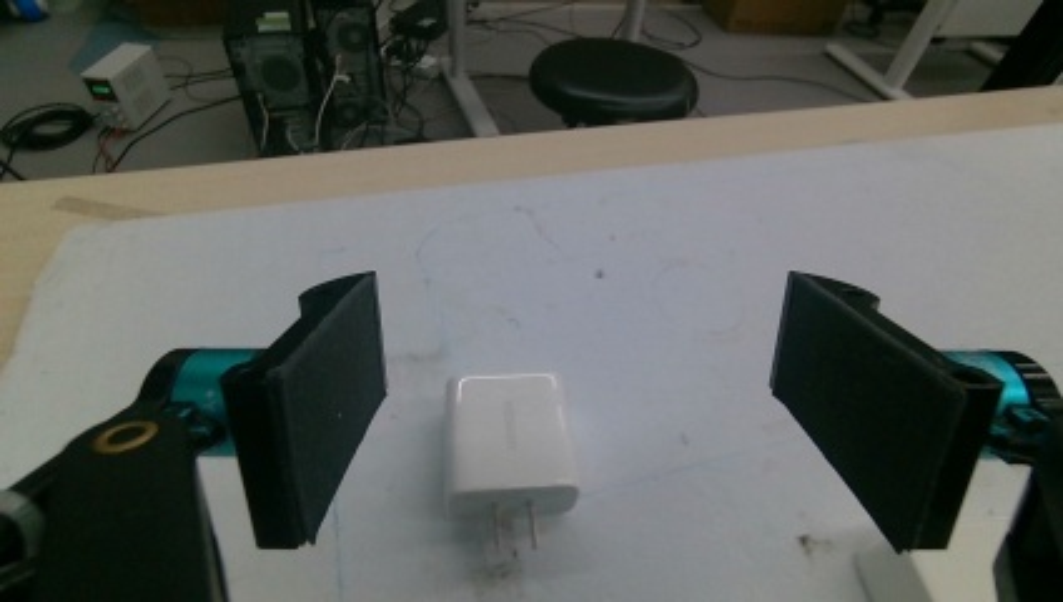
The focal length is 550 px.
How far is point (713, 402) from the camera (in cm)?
24.8
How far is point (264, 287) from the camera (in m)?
0.27
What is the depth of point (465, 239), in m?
0.31
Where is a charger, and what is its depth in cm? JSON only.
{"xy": [510, 462], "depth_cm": 19.1}
